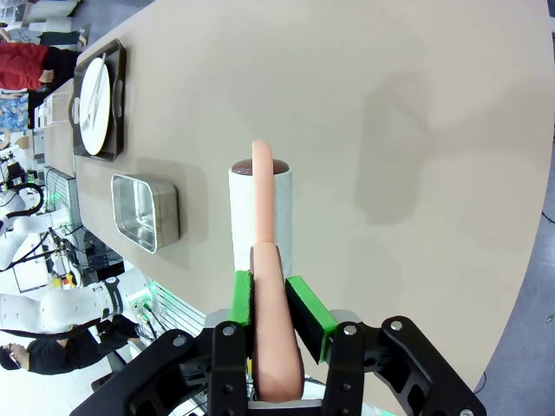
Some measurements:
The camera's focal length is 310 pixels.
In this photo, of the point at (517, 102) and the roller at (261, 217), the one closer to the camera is the roller at (261, 217).
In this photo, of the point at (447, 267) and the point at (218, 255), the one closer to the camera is the point at (447, 267).
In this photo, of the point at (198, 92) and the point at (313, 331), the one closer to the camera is the point at (313, 331).
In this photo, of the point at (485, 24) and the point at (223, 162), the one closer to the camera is the point at (485, 24).
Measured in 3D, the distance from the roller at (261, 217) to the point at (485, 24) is 26 centimeters.
